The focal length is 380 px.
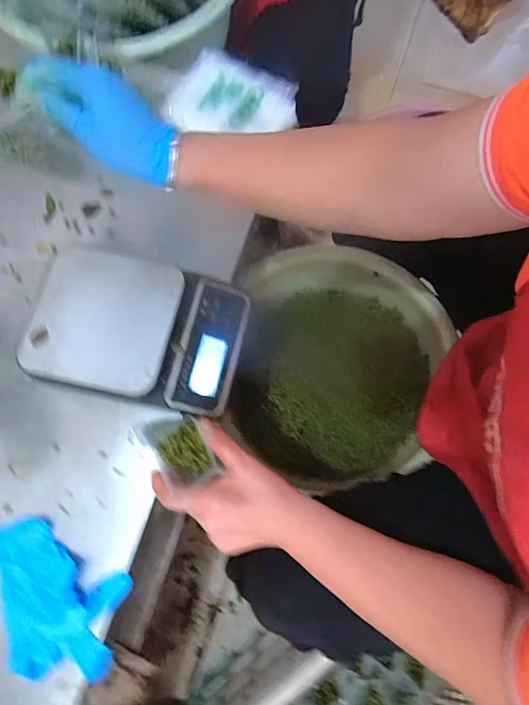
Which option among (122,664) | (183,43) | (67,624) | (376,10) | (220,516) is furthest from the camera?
(376,10)

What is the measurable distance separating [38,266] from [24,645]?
405 mm

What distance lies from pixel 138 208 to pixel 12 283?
0.603ft

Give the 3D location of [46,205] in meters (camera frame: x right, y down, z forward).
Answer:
(-0.264, -0.175, 0.503)

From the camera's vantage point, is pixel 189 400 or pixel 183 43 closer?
pixel 189 400

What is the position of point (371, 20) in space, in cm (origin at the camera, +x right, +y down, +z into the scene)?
(32.1, -95.9, 119.9)

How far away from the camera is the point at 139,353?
39.0 cm

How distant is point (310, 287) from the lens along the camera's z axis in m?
0.63

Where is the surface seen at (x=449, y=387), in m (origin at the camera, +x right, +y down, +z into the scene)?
(0.249, 0.049, 0.490)

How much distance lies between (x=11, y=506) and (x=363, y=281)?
0.55 metres

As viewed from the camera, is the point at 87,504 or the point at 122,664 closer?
the point at 87,504

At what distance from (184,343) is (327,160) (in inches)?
8.73

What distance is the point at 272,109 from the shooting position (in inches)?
20.49

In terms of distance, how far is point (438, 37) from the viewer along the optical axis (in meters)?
1.22

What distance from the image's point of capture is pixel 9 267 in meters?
0.49

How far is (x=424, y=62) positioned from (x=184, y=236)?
1150mm

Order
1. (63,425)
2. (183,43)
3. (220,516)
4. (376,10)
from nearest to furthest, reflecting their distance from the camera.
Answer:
1. (220,516)
2. (63,425)
3. (183,43)
4. (376,10)

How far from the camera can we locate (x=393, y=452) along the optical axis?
55.5 centimetres

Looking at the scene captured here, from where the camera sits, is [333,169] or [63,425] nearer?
[333,169]

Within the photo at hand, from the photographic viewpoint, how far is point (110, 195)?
1.673ft

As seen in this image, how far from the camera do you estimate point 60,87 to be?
1.108 ft

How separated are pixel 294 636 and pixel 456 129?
0.47m

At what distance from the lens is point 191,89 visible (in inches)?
21.06
